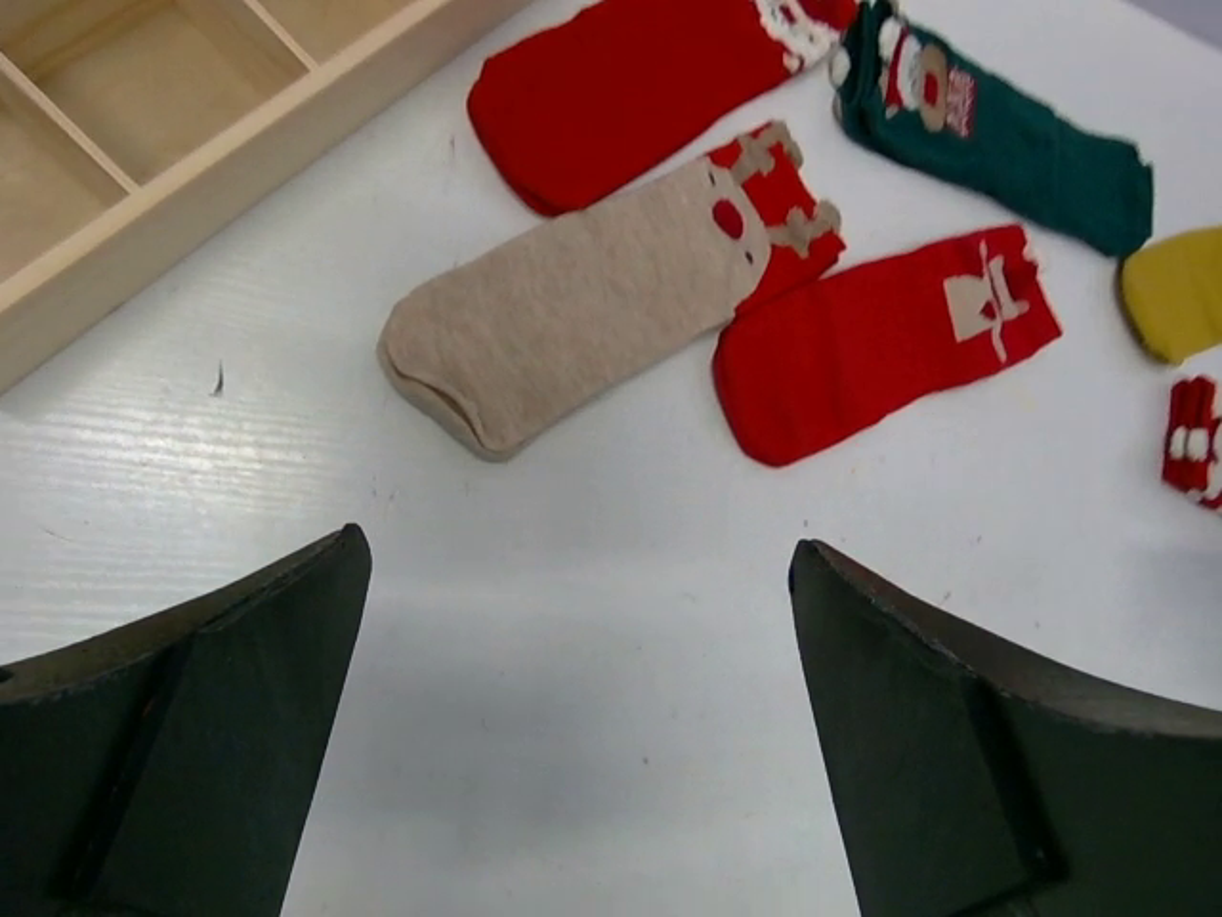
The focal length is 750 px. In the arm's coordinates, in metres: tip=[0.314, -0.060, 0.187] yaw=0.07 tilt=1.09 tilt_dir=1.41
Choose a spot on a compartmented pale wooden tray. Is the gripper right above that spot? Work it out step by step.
Compartmented pale wooden tray: pixel (155, 115)
Going straight down, the gripper lands at: (428, 569)
Offset right in the picture ~ -0.115 m
Offset up in the picture ~ 0.171 m
Picture right, in the arm's axes = (cos(yaw), sin(yaw)) = (cos(0.07), sin(0.07)) = (0.998, 0.070)
Picture up, in the arm's axes = (-sin(yaw), cos(yaw)) = (-0.070, 0.998)
Move = offset right * picture right + offset up * picture up = -0.115 * (0.998, 0.070) + 0.171 * (-0.070, 0.998) = (-0.127, 0.163) m
Target = tip + move = (0.314, -0.060) + (-0.127, 0.163) = (0.187, 0.103) m
Length of the move = sqrt((-0.127)**2 + 0.163**2) = 0.207 m
Lined up (within 0.02 m)? 0.207 >= 0.02, so no
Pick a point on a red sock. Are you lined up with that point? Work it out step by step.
Red sock: pixel (812, 363)
Going straight down, the gripper lands at: (428, 569)
Offset right in the picture ~ 0.185 m
Offset up in the picture ~ 0.106 m
Picture right, in the arm's axes = (cos(yaw), sin(yaw)) = (cos(0.07), sin(0.07)) = (0.998, 0.070)
Picture up, in the arm's axes = (-sin(yaw), cos(yaw)) = (-0.070, 0.998)
Move = offset right * picture right + offset up * picture up = 0.185 * (0.998, 0.070) + 0.106 * (-0.070, 0.998) = (0.177, 0.119) m
Target = tip + move = (0.314, -0.060) + (0.177, 0.119) = (0.491, 0.059) m
Length of the move = sqrt(0.177**2 + 0.119**2) = 0.213 m
Lined up (within 0.02 m)? 0.213 >= 0.02, so no
